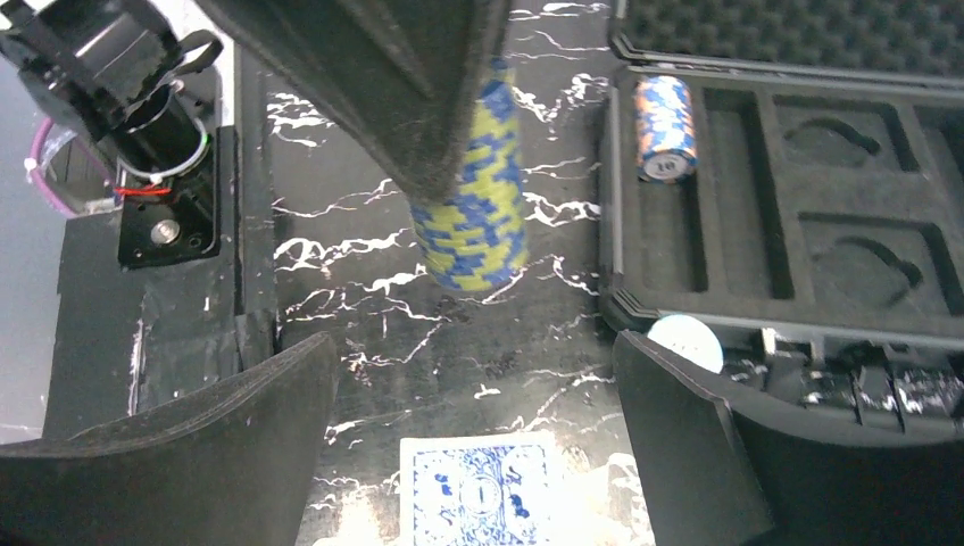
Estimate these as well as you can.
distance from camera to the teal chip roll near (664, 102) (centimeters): 34.0
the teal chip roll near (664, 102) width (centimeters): 3.7
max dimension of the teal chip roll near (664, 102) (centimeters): 7.5
